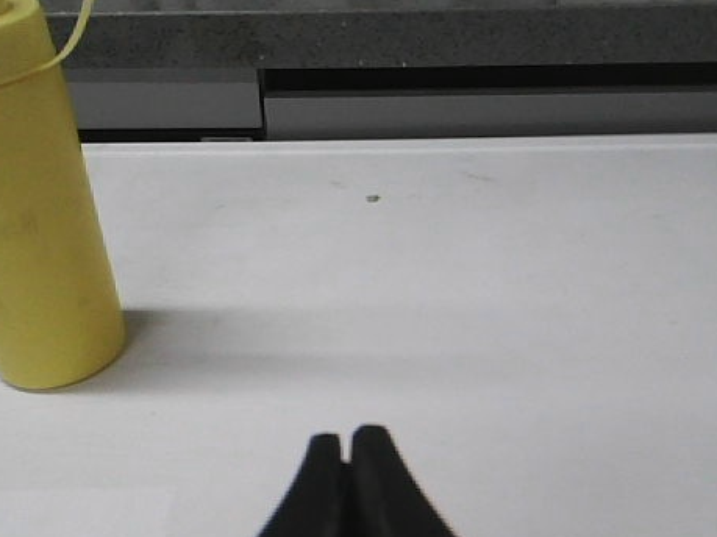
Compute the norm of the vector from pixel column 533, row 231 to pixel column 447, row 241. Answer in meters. 0.052m
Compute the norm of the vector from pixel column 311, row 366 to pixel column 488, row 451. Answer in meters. 0.094m
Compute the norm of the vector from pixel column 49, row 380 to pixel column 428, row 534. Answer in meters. 0.304m
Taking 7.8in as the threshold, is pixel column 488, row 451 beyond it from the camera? Yep
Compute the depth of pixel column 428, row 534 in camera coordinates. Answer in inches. 3.2in
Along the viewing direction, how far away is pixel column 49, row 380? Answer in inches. 13.7in
